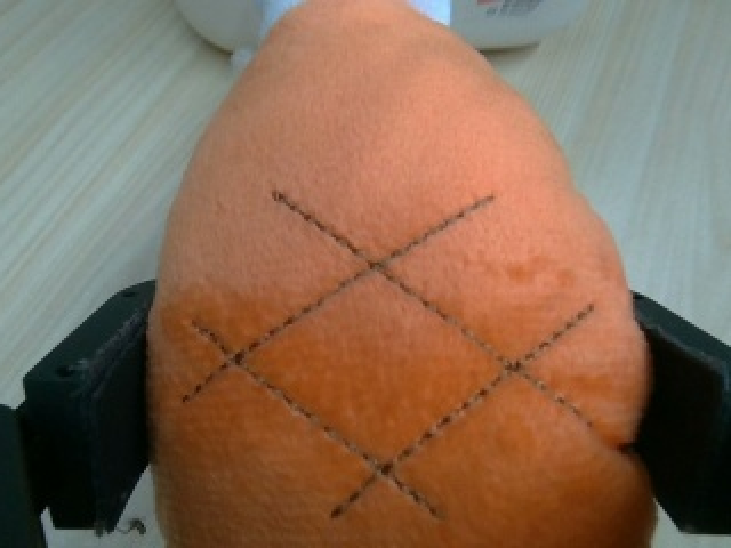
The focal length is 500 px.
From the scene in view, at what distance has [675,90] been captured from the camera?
0.223 m

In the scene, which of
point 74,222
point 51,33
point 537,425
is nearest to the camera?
point 537,425

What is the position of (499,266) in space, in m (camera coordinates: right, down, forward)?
(0.017, -0.001, 0.064)

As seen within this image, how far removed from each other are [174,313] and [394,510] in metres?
0.039

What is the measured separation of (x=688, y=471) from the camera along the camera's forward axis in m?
0.072

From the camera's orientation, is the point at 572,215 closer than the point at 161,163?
Yes

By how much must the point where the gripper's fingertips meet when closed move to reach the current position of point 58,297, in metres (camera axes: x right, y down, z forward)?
(-0.103, 0.000, 0.043)

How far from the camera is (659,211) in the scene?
200 mm

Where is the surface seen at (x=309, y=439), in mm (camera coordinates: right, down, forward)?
(-7, 21, 63)

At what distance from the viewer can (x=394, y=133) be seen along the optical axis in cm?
6.8

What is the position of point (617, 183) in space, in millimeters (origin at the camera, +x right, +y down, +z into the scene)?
(99, -35, 202)

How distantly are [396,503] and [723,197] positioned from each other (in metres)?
0.207

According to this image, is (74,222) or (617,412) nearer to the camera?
(617,412)

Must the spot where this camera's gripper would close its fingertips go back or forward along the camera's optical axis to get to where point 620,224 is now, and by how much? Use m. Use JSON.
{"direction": "forward", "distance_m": 0.081}

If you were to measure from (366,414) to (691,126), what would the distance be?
0.220 m

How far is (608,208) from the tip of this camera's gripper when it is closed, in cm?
12.8

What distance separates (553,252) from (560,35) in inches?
7.84

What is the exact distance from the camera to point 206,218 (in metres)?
0.069

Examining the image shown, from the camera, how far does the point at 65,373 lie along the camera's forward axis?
0.206 feet

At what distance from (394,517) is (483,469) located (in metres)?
0.013

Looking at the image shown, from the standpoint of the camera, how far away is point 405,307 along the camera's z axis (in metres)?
0.064

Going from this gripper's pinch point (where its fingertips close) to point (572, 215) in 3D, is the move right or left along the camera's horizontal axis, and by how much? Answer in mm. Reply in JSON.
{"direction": "right", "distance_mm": 28}

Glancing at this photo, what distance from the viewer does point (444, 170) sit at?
67 millimetres

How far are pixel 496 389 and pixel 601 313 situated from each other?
0.061 feet

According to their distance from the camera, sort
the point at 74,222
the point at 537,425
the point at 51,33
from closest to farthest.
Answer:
1. the point at 537,425
2. the point at 74,222
3. the point at 51,33

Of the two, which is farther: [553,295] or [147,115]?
[147,115]

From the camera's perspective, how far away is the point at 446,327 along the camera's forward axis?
0.063 m
